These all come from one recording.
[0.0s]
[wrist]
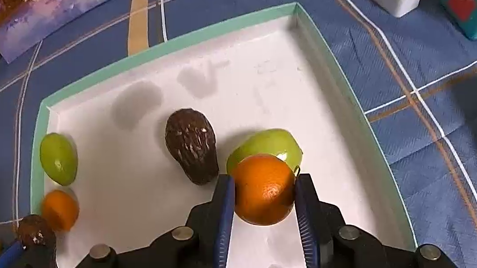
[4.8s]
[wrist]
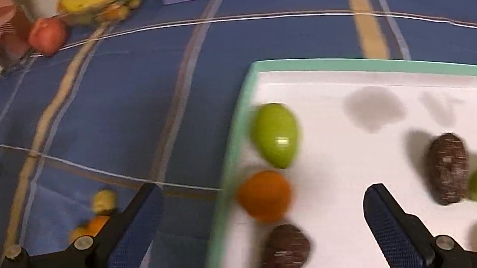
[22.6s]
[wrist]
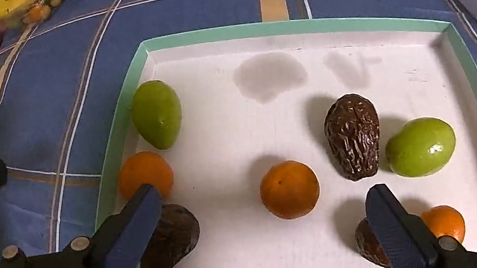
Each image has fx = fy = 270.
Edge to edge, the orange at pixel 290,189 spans 4 cm.
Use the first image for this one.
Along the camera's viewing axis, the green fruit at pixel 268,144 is 17 cm out.
